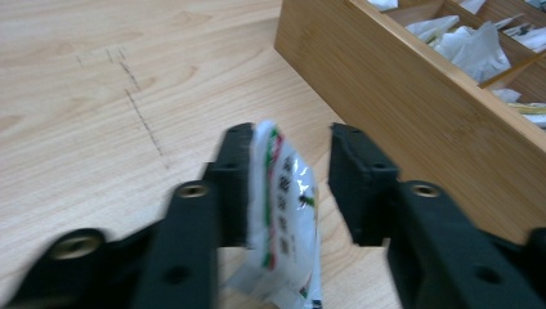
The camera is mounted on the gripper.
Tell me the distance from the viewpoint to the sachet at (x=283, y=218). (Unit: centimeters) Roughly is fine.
10 centimeters

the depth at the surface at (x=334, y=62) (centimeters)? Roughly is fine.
20 centimeters

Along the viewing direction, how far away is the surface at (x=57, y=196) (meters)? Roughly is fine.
0.15 meters

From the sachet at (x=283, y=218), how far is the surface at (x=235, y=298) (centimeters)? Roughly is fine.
5 centimeters

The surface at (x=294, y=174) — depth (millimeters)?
103 millimeters

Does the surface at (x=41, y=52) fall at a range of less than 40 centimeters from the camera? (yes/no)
Yes

